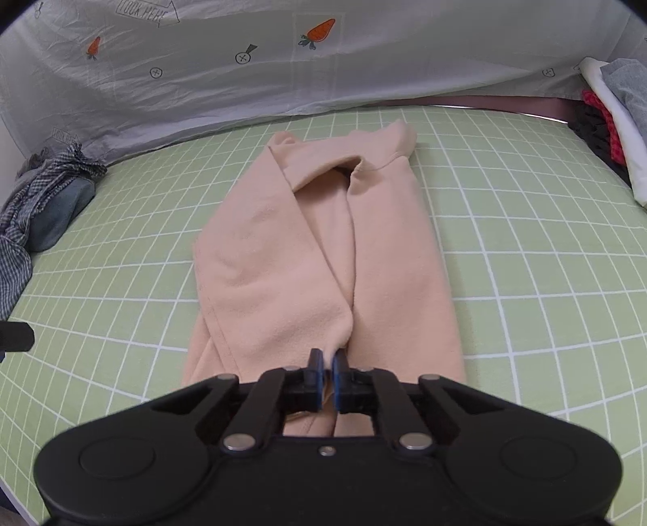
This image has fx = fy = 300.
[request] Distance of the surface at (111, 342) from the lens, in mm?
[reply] 227 millimeters, roughly.
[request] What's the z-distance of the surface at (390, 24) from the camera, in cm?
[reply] 33.6 centimeters or so.
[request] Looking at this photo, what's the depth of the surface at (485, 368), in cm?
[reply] 17.3 centimeters or so.
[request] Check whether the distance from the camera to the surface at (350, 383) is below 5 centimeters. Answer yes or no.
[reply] No.
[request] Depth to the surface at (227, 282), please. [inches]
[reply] Approximately 8.5 inches.
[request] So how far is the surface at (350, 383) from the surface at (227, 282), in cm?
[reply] Roughly 14.9 centimeters.
